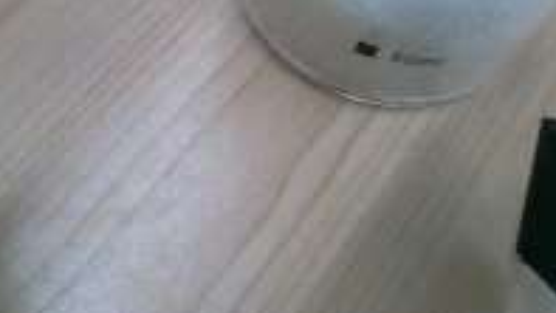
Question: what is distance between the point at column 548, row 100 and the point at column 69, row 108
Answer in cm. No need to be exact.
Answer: 7 centimeters

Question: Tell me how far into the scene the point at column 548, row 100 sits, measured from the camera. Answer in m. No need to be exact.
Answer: 0.10 meters

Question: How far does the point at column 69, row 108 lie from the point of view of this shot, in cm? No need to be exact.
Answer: 9 centimeters

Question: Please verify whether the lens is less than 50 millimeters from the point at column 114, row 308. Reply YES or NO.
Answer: NO

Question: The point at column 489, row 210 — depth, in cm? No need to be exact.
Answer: 10 centimeters

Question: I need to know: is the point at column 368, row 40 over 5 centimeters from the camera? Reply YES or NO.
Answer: YES

